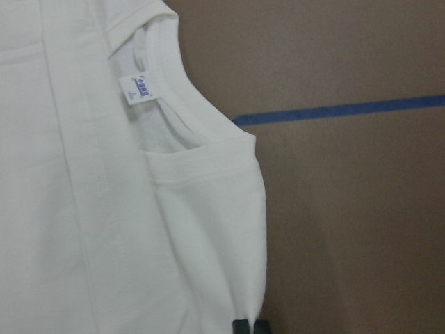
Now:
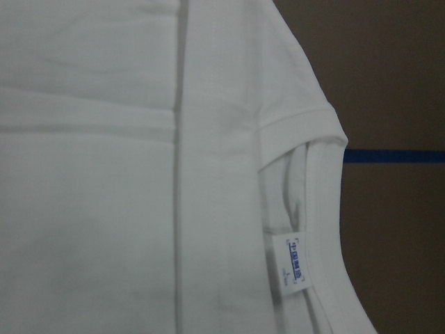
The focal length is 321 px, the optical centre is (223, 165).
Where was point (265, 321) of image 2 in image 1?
[159, 245]
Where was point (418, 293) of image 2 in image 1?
[333, 231]
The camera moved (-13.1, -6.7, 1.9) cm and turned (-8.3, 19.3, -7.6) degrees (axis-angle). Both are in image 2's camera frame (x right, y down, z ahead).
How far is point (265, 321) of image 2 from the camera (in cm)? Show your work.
Match in image 1: (159, 245)
Lens distortion: small
With the camera's turn undone = (159, 245) rotated by (8.3, -19.3, 7.6) degrees = (28, 187)
Parallax in x = 28 - 265 = -237 px
Pixels from centre = 28 - 223 = -195 px
Depth = (focal length * move right - pixels from centre * move ahead) / parallax = (321 * (-13.1) - (-195) * 1.9) / (-237) = (-4205.1 - (-370.5)) / (-237) = -3834.6 / (-237) = 16.2 cm
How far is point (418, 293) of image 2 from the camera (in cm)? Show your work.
Match in image 1: (333, 231)
Lens distortion: small
With the camera's turn undone = (333, 231) rotated by (8.3, -19.3, 7.6) degrees = (214, 187)
Parallax in x = 214 - 418 = -204 px
Pixels from centre = 214 - 223 = -9 px
Depth = (focal length * move right - pixels from centre * move ahead) / parallax = (321 * (-13.1) - (-9) * 1.9) / (-204) = (-4205.1 - (-17.1)) / (-204) = -4188 / (-204) = 20.5 cm
